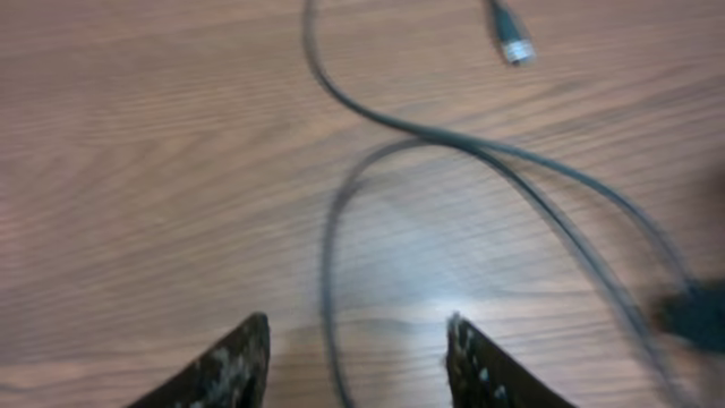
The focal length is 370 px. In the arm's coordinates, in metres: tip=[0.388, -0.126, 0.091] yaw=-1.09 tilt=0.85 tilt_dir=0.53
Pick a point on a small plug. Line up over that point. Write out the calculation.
Small plug: pixel (517, 49)
Spot straight below the gripper: (371, 345)
Gap right in the image: about 0.094 m
Gap up in the image: about 0.179 m
Image right, in the arm's axes = (cos(yaw), sin(yaw)) = (cos(-1.09), sin(-1.09)) = (0.462, -0.887)
Image up, in the arm's axes = (-sin(yaw), cos(yaw)) = (0.887, 0.462)
Move = gap right * image right + gap up * image up = 0.094 * (0.462, -0.887) + 0.179 * (0.887, 0.462) = (0.202, -0.001) m
Target = tip + move = (0.388, -0.126) + (0.202, -0.001) = (0.590, -0.127) m
Length of the move = sqrt(0.202^2 + (-0.001)^2) = 0.202 m
Lined up already (within 0.02 m)? 0.202 >= 0.02, so no
